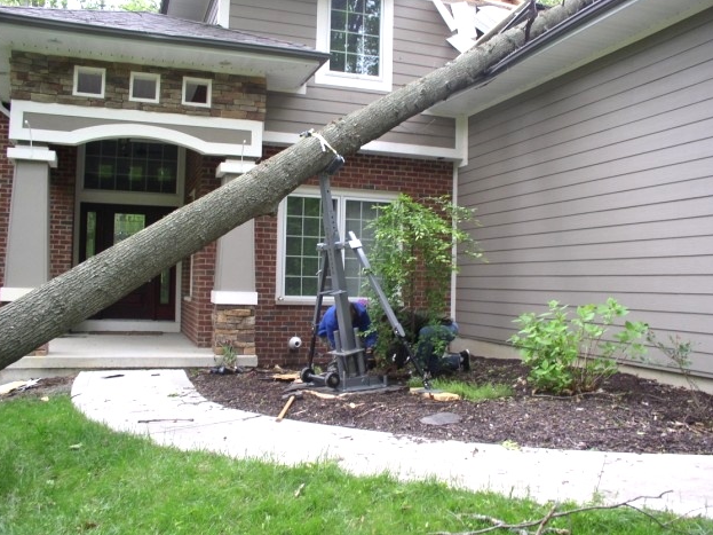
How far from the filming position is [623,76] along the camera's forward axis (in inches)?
287

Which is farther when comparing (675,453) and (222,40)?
(222,40)

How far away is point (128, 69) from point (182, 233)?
468cm

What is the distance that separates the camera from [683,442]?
477 cm

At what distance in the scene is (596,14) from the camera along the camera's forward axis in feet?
22.0

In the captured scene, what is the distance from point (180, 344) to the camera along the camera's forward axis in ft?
32.3

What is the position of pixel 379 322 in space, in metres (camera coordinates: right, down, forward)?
(0.25, 0.61, 7.41)

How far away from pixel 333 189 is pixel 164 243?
18.8 ft

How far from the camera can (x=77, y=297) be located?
405 centimetres

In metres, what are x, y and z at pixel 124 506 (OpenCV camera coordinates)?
(-1.24, 1.27, 3.56)

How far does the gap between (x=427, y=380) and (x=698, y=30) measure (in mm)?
4271

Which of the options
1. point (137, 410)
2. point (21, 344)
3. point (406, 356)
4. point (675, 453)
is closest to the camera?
point (21, 344)

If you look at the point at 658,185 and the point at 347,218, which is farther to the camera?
the point at 347,218

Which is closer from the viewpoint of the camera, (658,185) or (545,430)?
(545,430)

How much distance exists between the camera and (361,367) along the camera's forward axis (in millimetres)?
6951

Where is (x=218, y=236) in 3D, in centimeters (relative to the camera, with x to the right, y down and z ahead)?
(-99, -22, 479)

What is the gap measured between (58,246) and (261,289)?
3.35 metres

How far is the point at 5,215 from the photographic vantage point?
32.5 feet

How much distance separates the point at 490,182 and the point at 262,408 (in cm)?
520

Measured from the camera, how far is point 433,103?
7351 mm

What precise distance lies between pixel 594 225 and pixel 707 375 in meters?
2.15

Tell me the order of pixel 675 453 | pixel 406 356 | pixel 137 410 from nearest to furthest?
pixel 675 453 < pixel 137 410 < pixel 406 356

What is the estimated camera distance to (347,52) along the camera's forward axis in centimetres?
1010
